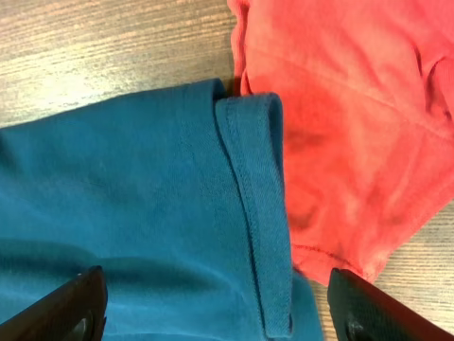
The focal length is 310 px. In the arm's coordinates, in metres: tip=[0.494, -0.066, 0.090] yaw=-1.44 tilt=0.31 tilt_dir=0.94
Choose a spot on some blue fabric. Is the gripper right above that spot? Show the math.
Blue fabric: pixel (129, 185)
Going straight down, the gripper lands at: (253, 212)
Error right in the image ≈ -0.082 m
Error up in the image ≈ 0.004 m
Image right, in the arm's axes = (cos(yaw), sin(yaw)) = (cos(-1.44), sin(-1.44)) = (0.130, -0.991)
Image up, in the arm's axes = (-sin(yaw), cos(yaw)) = (0.991, 0.130)
Move = error right × image right + error up × image up = -0.082 × (0.130, -0.991) + 0.004 × (0.991, 0.130) = (-0.007, 0.082) m
Target = tip + move = (0.494, -0.066) + (-0.007, 0.082) = (0.487, 0.016) m
Distance to move = √((-0.007)² + 0.082²) = 0.082 m
Lined up (within 0.02 m)? 0.082 ≥ 0.02, so no
